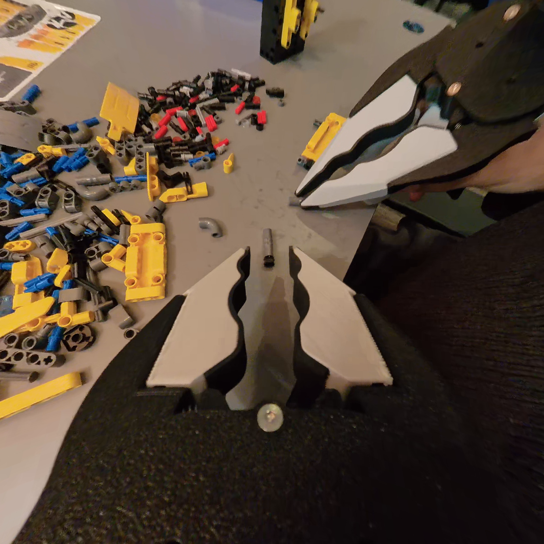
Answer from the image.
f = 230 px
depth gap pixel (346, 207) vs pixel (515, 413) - 9.6 centimetres
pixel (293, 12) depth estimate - 22.9 centimetres
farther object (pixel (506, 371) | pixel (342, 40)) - pixel (342, 40)
